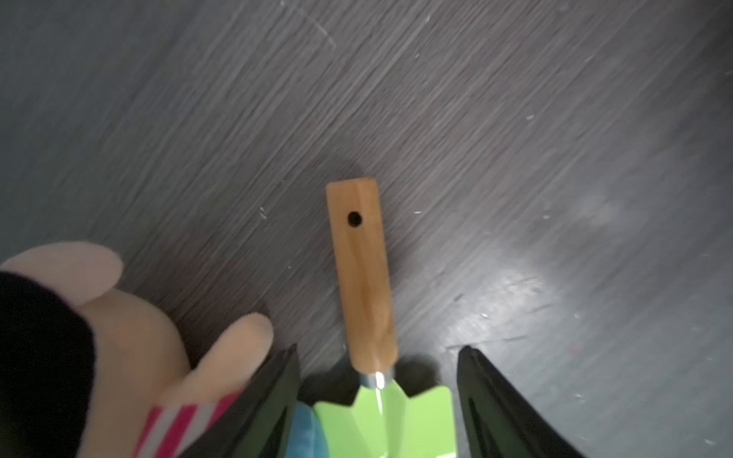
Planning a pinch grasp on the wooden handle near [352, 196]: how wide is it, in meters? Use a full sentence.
Measured across, the wooden handle near [352, 196] comes to 0.020 meters.
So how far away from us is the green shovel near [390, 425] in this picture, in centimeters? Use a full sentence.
Seen from the camera, the green shovel near [390, 425] lies at a depth of 12.5 centimeters.
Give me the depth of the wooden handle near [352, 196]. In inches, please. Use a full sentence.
In this image, the depth of the wooden handle near [352, 196] is roughly 3.9 inches.
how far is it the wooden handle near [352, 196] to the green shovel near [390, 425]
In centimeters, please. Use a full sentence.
In the real scene, the wooden handle near [352, 196] and the green shovel near [390, 425] are separated by 10.7 centimeters, point to point.
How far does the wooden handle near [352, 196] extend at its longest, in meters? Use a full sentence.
Based on the photo, the length of the wooden handle near [352, 196] is estimated at 0.077 meters.
